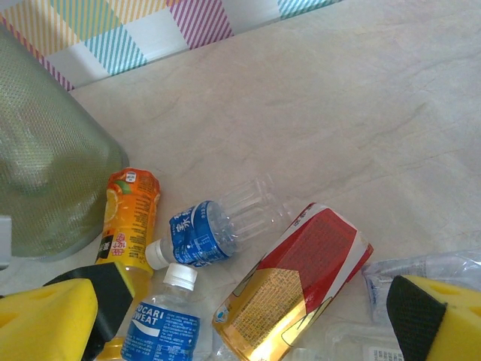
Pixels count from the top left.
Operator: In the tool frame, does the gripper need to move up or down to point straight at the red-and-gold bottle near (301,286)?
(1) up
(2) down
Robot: (2)
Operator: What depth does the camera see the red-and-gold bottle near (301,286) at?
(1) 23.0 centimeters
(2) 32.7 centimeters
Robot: (1)
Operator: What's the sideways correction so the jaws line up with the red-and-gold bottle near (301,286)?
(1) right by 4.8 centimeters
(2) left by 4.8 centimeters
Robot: (1)
